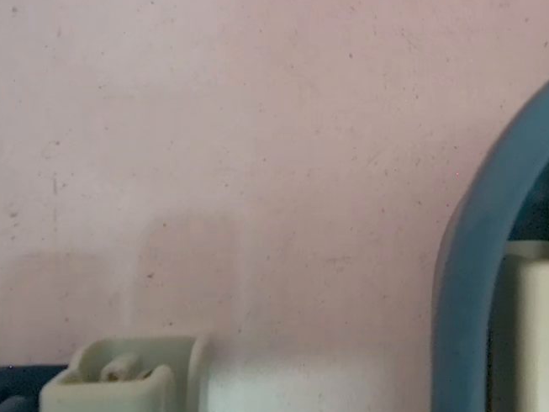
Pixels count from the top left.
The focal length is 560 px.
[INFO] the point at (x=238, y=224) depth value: 0.150 m
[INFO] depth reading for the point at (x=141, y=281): 0.151 m
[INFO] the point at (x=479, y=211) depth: 0.083 m
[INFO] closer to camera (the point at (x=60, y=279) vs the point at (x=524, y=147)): The point at (x=524, y=147)
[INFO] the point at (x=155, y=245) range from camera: 0.151 m
